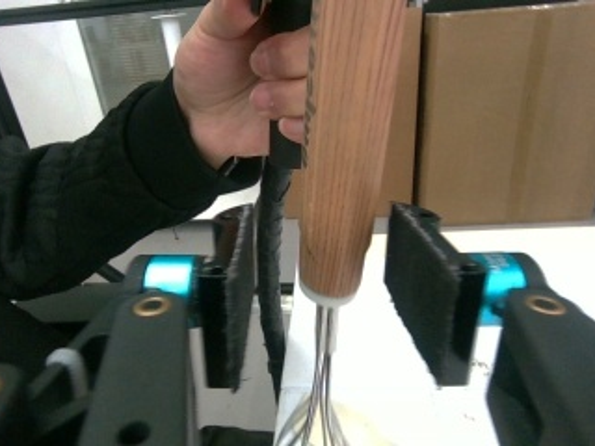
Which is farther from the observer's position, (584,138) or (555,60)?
(584,138)

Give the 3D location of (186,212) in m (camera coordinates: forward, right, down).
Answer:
(0.271, -0.075, -0.007)

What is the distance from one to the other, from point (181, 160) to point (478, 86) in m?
1.600

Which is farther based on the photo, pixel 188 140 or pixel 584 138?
pixel 584 138

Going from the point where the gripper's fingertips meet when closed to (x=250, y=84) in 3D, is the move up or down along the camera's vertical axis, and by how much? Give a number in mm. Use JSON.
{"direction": "up", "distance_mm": 78}

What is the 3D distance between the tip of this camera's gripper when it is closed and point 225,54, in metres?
0.116

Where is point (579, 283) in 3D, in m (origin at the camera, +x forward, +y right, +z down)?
(0.442, 0.301, 0.065)

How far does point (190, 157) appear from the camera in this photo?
0.765 ft

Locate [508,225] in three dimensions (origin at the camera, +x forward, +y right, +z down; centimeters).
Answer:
(188.4, 96.6, 1.3)

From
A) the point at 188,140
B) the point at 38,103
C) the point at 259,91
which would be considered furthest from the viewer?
the point at 38,103

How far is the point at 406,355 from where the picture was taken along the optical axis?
367 mm

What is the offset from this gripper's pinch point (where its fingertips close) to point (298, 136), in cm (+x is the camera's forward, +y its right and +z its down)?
(6.3, -0.4, -4.6)

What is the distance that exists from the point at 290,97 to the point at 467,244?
447 mm

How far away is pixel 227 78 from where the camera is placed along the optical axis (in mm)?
195

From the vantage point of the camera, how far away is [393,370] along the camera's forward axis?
0.353 meters

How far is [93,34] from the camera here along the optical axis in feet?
7.376

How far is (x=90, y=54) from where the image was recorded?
2.298 meters

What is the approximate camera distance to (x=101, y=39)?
225.9cm

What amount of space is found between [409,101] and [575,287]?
134.0cm

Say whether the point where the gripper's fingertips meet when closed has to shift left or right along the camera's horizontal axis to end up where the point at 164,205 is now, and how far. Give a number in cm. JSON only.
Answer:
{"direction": "left", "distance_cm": 9.1}

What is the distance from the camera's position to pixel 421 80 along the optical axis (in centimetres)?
162.9

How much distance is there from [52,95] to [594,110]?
9.346ft

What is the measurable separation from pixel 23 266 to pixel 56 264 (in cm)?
3.0

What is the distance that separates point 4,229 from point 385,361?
0.332 m

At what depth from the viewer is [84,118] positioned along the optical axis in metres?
2.531

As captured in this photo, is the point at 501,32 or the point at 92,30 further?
the point at 92,30

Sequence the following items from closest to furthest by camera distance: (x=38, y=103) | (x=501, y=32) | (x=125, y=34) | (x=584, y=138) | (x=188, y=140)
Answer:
(x=188, y=140), (x=501, y=32), (x=584, y=138), (x=125, y=34), (x=38, y=103)
